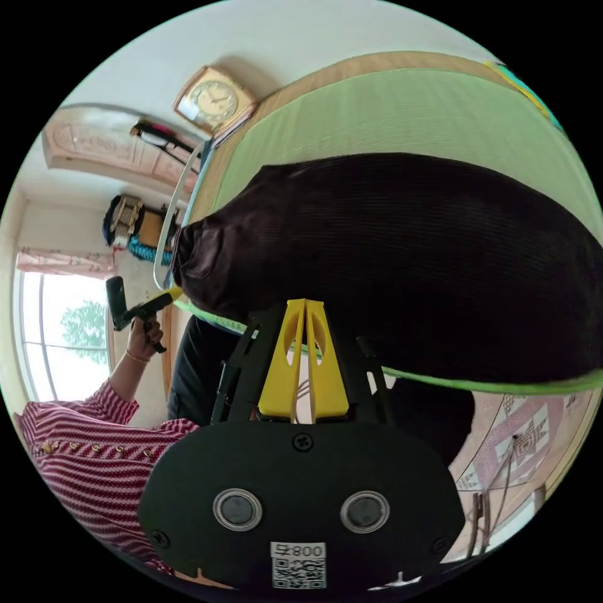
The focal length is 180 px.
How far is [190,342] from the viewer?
50.3cm

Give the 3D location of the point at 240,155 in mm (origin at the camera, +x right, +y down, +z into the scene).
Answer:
(-270, -641, 559)

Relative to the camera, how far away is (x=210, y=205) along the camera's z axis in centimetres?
64.8

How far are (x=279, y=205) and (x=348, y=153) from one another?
0.190 meters

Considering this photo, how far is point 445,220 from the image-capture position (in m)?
0.177

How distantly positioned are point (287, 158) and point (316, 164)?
0.526ft

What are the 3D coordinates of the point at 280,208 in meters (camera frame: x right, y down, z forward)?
(-0.053, -0.216, 0.352)

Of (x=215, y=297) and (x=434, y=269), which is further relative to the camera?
(x=215, y=297)

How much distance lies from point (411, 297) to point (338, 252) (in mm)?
130

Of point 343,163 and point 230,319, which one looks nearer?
point 343,163

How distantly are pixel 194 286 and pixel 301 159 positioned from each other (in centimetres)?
45.5

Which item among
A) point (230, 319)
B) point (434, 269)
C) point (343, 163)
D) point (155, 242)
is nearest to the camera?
point (434, 269)

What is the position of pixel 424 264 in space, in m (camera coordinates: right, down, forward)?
(0.157, -0.056, 0.197)

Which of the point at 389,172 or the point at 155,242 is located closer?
the point at 389,172

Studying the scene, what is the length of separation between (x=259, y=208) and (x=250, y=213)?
0.105 feet

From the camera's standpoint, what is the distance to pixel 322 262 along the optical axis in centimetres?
28.3

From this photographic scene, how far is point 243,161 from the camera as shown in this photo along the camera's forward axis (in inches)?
20.97

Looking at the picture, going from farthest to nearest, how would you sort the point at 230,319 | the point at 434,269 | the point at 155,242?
the point at 155,242, the point at 230,319, the point at 434,269

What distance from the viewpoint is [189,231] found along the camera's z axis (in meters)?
0.549

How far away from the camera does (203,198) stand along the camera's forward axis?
73.1cm

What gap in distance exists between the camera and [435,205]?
0.184m

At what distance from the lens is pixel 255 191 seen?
0.403 meters

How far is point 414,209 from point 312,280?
0.639ft
